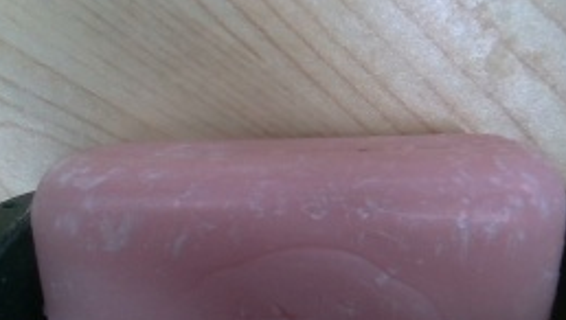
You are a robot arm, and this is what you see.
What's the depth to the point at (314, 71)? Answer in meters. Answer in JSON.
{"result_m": 0.084}

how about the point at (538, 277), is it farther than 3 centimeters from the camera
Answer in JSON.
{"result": true}

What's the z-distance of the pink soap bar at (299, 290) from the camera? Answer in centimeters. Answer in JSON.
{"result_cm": 6.1}

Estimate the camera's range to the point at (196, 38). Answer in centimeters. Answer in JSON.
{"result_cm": 8.3}

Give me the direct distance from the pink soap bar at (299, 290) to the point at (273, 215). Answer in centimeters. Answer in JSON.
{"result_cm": 1.1}

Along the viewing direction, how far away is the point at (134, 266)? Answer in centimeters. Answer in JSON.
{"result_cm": 6.0}

